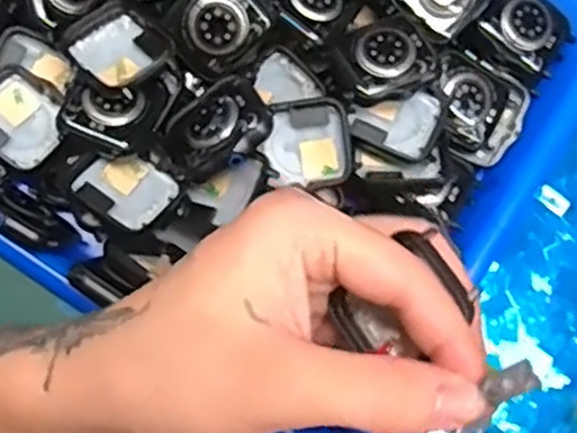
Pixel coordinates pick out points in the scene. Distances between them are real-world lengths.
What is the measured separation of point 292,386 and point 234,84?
163mm

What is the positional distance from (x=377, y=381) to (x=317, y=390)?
1.6 centimetres

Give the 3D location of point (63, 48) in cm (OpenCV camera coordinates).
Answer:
(-9.6, -7.1, 31.0)

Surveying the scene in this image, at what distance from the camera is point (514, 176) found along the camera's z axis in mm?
326

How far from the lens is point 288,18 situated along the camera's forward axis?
321 mm

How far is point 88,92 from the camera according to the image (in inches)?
11.83

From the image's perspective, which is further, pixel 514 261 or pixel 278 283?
pixel 514 261

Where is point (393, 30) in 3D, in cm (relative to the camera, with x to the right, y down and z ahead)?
(4.5, -8.0, 31.5)

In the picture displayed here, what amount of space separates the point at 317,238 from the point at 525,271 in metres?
0.164

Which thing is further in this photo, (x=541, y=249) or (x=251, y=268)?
(x=541, y=249)

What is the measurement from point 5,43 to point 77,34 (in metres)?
0.034

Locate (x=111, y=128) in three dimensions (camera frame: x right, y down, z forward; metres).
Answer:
(-0.072, -0.036, 0.298)

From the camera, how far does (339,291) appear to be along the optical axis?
249 millimetres

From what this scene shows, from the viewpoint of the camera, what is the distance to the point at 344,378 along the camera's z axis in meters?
0.190

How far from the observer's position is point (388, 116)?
32.4 centimetres

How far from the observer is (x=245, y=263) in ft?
0.679

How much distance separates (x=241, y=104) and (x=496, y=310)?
150mm

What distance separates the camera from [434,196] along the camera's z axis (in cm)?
32.6

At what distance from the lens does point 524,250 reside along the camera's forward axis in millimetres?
341

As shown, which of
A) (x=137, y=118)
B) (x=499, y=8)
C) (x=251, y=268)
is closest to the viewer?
(x=251, y=268)

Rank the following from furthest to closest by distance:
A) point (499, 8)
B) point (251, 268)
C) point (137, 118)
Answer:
1. point (499, 8)
2. point (137, 118)
3. point (251, 268)

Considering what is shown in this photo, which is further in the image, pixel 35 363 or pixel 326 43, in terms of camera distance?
pixel 326 43

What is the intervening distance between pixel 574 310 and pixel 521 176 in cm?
6.9
